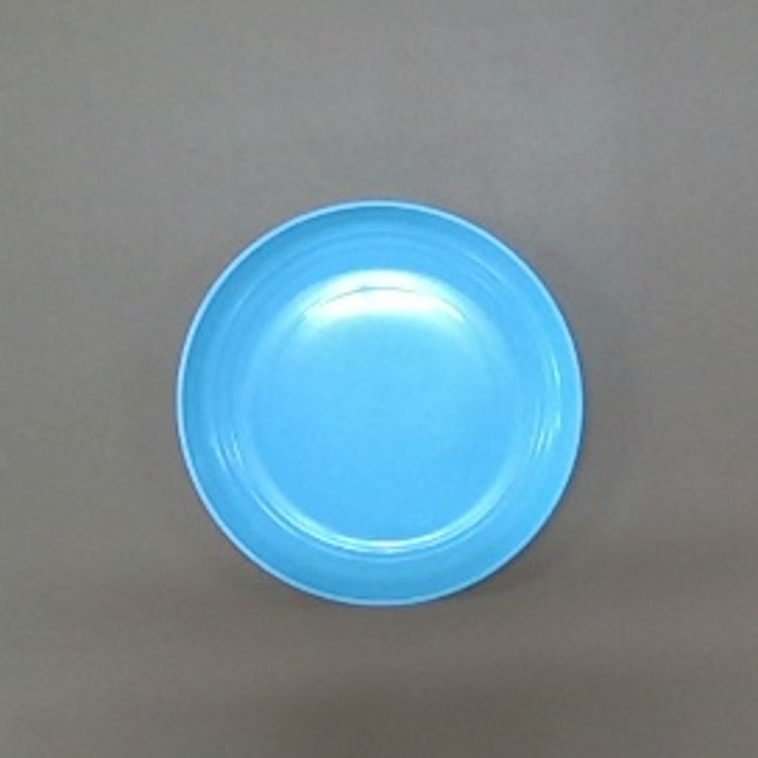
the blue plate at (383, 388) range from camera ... 54.5 cm
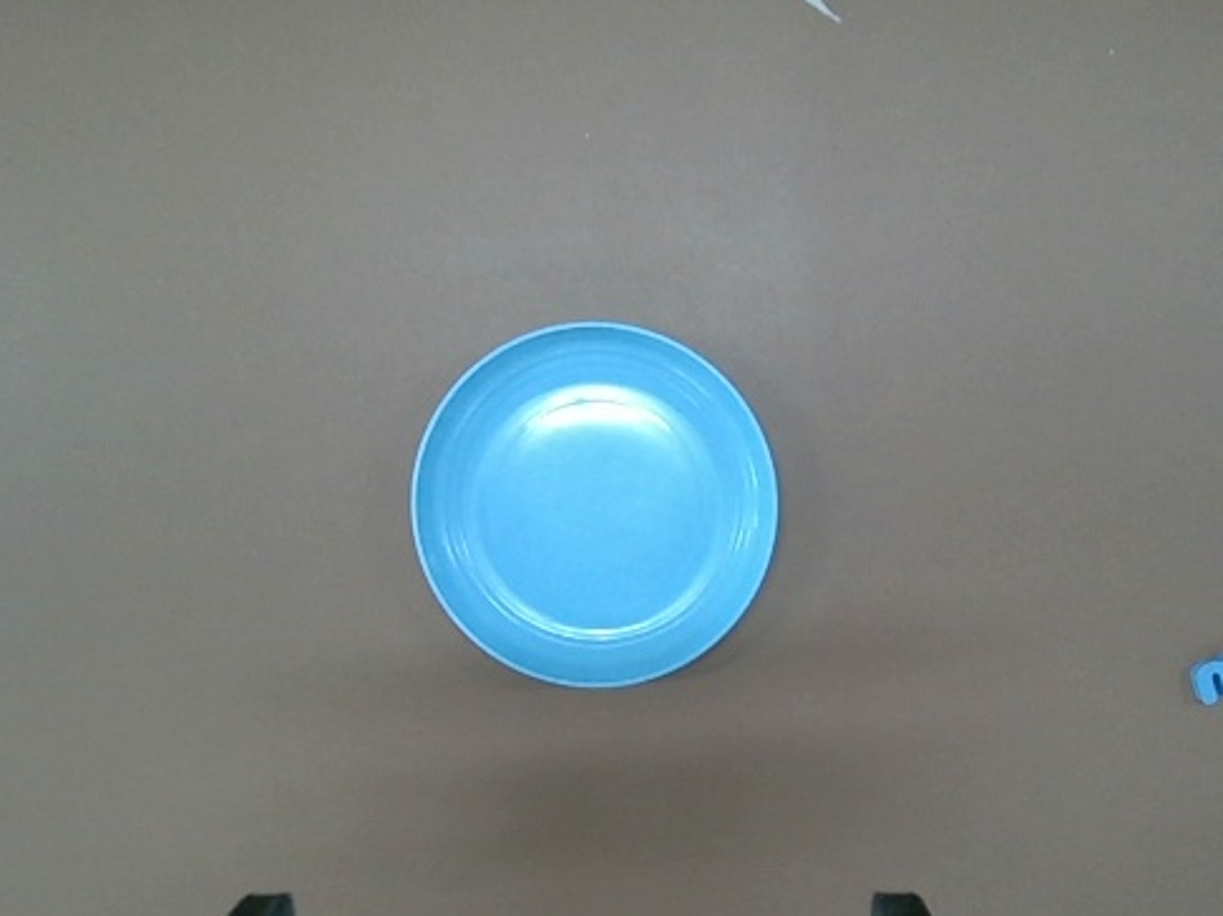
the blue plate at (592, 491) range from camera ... 54.5 cm
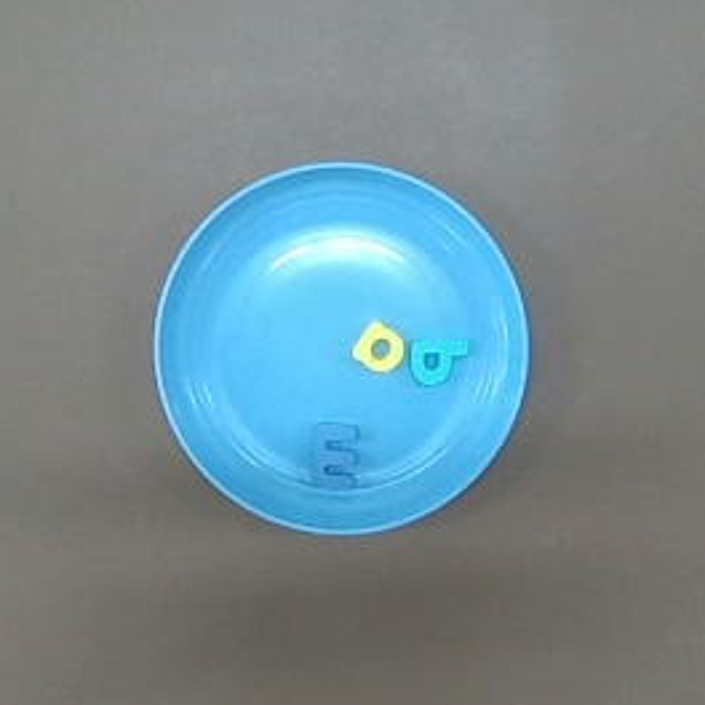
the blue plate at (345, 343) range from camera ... 56.5 cm
